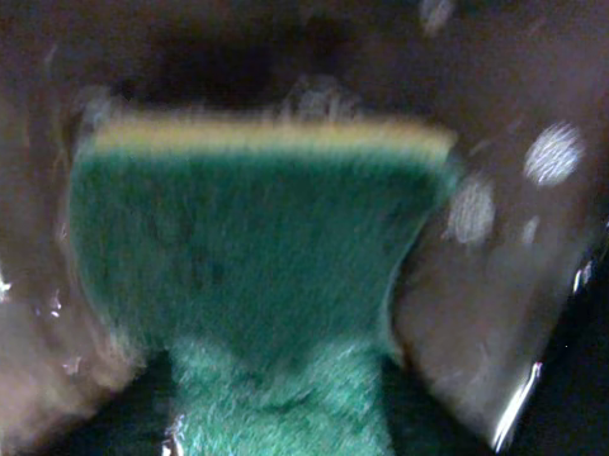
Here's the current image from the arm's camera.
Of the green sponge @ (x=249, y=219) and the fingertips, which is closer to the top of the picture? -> The green sponge @ (x=249, y=219).
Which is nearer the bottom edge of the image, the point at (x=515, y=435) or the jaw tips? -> The point at (x=515, y=435).
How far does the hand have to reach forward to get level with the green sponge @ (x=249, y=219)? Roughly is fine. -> 1 cm.
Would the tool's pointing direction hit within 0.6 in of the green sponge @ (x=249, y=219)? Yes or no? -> No.
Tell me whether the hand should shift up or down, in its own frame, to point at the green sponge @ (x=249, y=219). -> Up.
